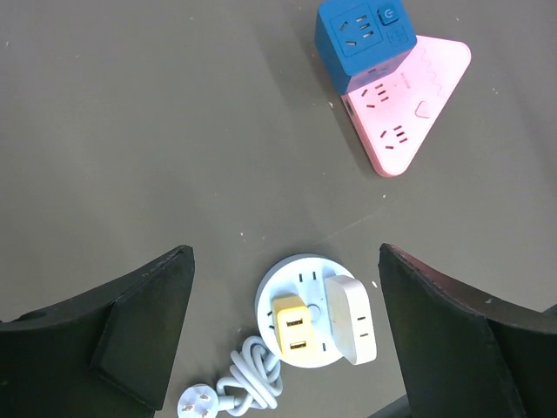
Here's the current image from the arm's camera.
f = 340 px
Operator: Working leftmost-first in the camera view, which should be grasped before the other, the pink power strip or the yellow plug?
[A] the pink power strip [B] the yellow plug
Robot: B
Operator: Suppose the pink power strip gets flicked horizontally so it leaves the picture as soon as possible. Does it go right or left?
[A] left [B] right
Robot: B
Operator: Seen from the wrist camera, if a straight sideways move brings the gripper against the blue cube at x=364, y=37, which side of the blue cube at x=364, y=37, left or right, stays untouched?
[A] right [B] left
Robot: A
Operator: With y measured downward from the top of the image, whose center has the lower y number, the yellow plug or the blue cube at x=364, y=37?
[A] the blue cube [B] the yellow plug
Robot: A
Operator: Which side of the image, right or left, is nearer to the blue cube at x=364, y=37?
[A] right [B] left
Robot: A
